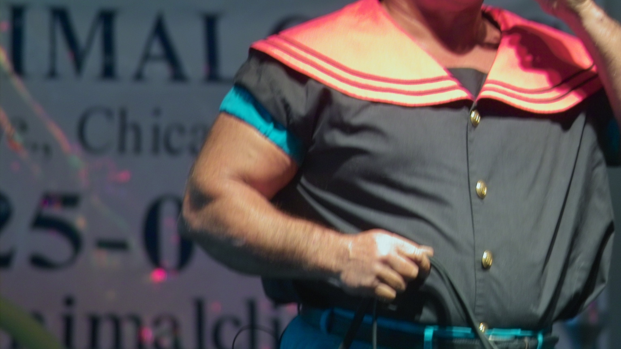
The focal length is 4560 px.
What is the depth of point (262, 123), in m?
6.607
